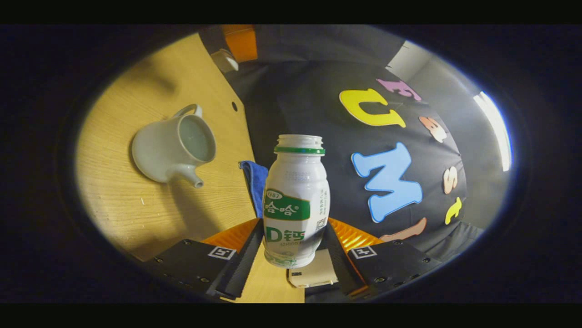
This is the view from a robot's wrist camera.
Prompt: Distance from camera: which is greater, pixel (355,206) or pixel (266,142)?
Response: Pixel (266,142).

Prompt: Are the camera and pixel (358,135) more than 39 centimetres apart? Write 1 for yes and 0 for no.
Response: 1

Prompt: quick check: pixel (275,100) or pixel (370,143) closer to cam?
Response: Pixel (370,143).

Prompt: What's the depth to pixel (284,227)? No need to be exact.
Response: Around 12 centimetres.

Prompt: Can you tell how far pixel (384,90) is from the camera? No need to be exact.
Response: Around 58 centimetres.

